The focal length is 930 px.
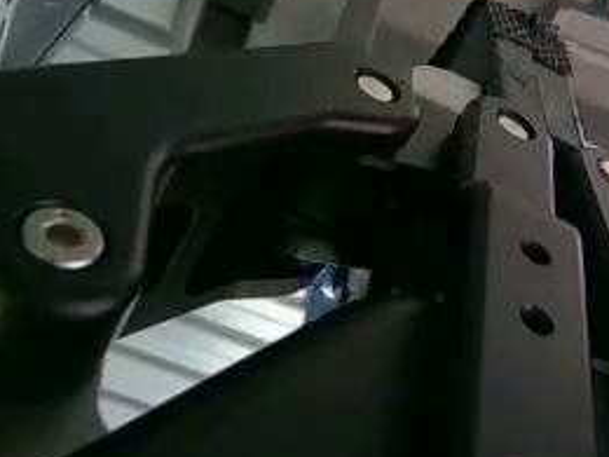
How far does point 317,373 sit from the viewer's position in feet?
0.269

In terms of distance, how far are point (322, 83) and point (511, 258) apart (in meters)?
0.033

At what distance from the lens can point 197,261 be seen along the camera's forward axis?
0.353 feet

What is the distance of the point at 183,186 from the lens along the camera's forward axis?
0.097 metres

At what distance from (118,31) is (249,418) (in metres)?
0.359

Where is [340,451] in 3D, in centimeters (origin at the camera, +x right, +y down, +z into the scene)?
(0.3, 1.7, 7.6)

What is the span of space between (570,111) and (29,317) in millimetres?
94

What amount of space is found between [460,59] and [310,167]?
5.6 centimetres

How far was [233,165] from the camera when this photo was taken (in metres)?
0.100

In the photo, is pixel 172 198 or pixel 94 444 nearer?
pixel 94 444

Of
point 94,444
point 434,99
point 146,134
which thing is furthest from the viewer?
point 434,99

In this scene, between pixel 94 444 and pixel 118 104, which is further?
pixel 118 104

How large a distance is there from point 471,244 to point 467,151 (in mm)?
23

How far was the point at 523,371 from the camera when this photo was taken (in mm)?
79

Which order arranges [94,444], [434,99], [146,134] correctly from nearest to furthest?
[94,444] → [146,134] → [434,99]

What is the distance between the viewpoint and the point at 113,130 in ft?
0.297

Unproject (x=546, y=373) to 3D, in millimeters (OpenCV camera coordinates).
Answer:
(21, 13, 80)

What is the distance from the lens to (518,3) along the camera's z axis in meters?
0.361

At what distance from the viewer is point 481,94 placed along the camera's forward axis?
139 millimetres

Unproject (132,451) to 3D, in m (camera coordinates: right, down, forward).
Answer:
(-0.012, 0.015, 0.070)

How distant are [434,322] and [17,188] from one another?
0.040 m

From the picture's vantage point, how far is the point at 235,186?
0.104 meters
